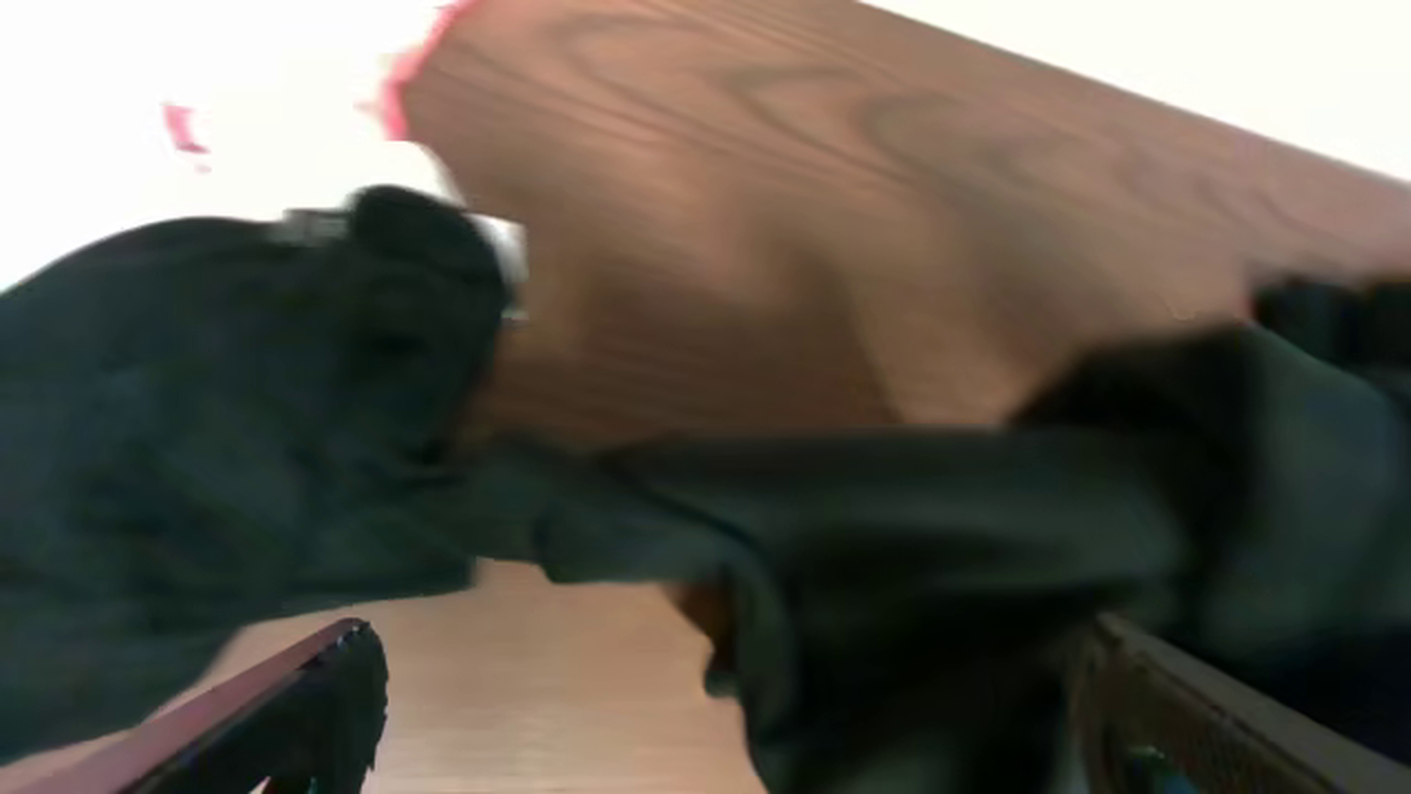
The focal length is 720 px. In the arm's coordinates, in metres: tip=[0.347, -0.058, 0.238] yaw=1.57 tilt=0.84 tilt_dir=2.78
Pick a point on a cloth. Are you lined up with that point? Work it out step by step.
Cloth: pixel (243, 492)
Spot straight below the gripper: (499, 636)
Gap right in the picture: about -0.098 m
Gap up in the picture: about 0.048 m
Picture right, in the arm's axes = (cos(yaw), sin(yaw)) = (cos(1.57), sin(1.57)) = (0.001, 1.000)
Picture up, in the arm's axes = (-sin(yaw), cos(yaw)) = (-1.000, 0.001)
Move = gap right * picture right + gap up * picture up = -0.098 * (0.001, 1.000) + 0.048 * (-1.000, 0.001) = (-0.048, -0.098) m
Goal = tip + move = (0.347, -0.058) + (-0.048, -0.098) = (0.299, -0.156) m
Distance to move = sqrt((-0.048)^2 + (-0.098)^2) = 0.109 m
Lined up (within 0.02 m)? 0.109 >= 0.02, so no
